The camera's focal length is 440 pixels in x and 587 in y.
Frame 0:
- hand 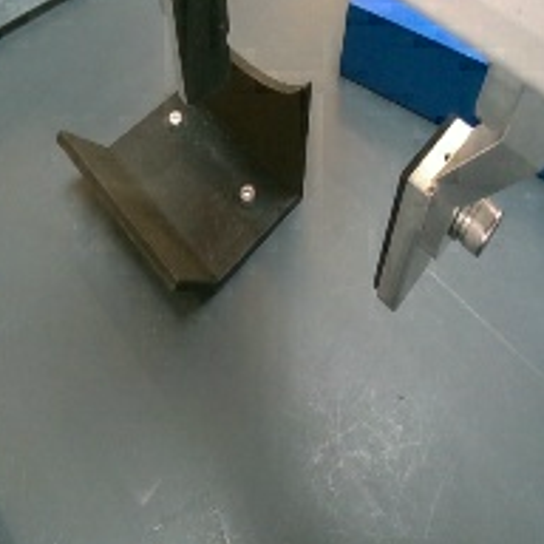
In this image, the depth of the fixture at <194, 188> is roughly 296 millimeters.
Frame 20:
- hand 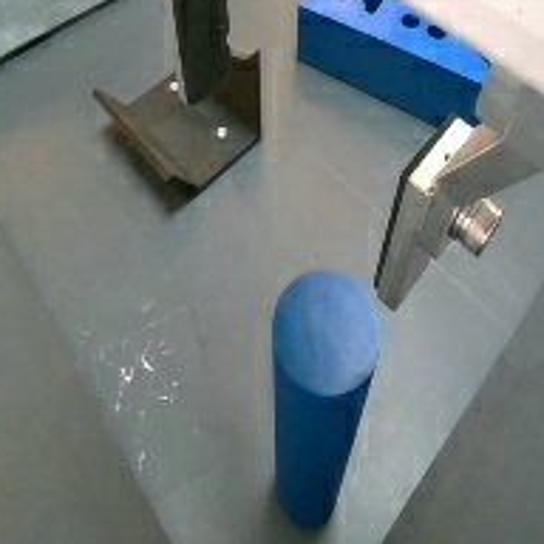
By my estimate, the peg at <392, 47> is 411 millimeters from the camera.
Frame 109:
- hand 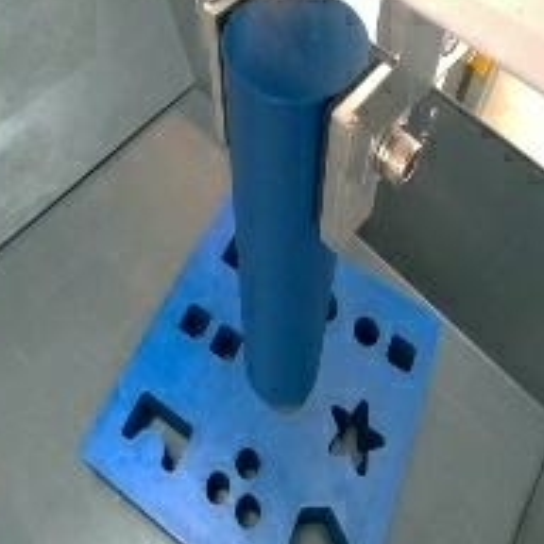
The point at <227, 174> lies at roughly 527 millimeters from the camera.
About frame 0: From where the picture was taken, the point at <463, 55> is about 293 millimeters away.
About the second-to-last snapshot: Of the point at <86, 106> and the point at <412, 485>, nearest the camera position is the point at <412, 485>.
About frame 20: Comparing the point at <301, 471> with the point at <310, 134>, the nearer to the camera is the point at <301, 471>.
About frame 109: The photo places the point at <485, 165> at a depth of 375 millimeters.
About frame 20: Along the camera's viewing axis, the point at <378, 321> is 164 millimeters out.
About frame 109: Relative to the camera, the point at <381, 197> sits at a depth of 461 millimeters.
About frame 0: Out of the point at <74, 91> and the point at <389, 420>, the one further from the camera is the point at <74, 91>.
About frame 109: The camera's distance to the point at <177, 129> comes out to 554 millimeters.
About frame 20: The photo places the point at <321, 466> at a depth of 200 millimeters.
